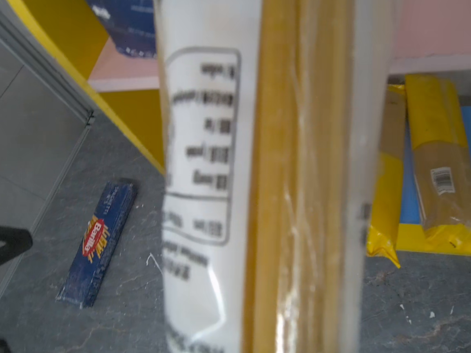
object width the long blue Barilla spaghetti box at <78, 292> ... 0.074 metres
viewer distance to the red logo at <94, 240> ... 0.614 metres
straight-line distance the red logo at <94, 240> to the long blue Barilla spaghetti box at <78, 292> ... 0.105 metres
